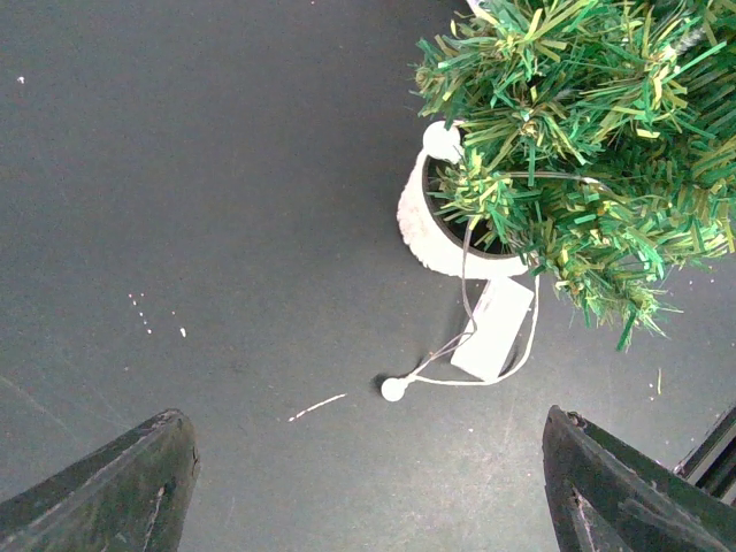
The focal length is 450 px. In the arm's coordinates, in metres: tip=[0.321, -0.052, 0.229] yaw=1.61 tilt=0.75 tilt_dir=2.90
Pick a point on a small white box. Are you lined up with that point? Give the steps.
Small white box: pixel (497, 328)
Spot straight below the gripper: (291, 411)
Offset right in the picture ≈ 0.149 m
Offset up in the picture ≈ 0.061 m
Picture right, in the arm's axes = (cos(yaw), sin(yaw)) = (cos(1.61), sin(1.61)) = (-0.039, 0.999)
Picture up, in the arm's axes = (-sin(yaw), cos(yaw)) = (-0.999, -0.039)
Move = offset right × picture right + offset up × picture up = 0.149 × (-0.039, 0.999) + 0.061 × (-0.999, -0.039) = (-0.067, 0.146) m
New position = tip + move = (0.321, -0.052) + (-0.067, 0.146) = (0.254, 0.094) m
Distance to move = √((-0.067)² + 0.146²) = 0.161 m
Lined up (within 0.02 m)? 0.161 ≥ 0.02, so no
